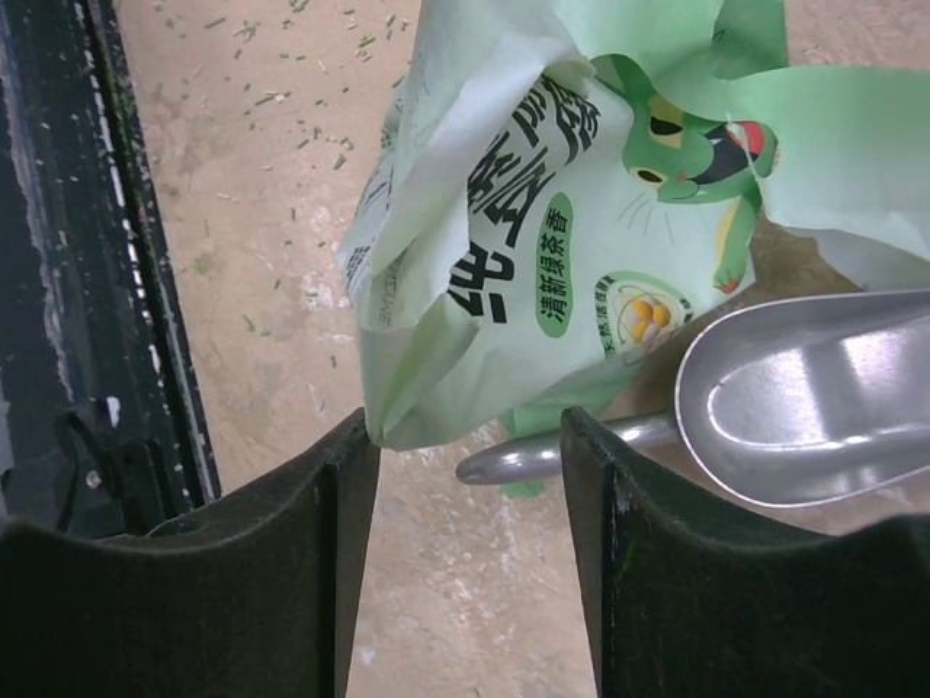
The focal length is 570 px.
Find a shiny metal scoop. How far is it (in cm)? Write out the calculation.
Location: (802, 393)
Edge pixels: (765, 304), (776, 506)
Span in pixels = √((776 − 765)² + (506 − 304)²) = 202 px
Actual span ≈ 8.3 cm
Distance from the camera = focal length × actual span / span in pixels = 570 × 8.3 / 202 = 23.4 cm
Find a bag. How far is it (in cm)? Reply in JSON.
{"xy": [586, 156], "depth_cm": 18.0}
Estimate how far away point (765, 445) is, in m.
0.26
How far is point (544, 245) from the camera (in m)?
0.17
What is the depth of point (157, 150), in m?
0.36
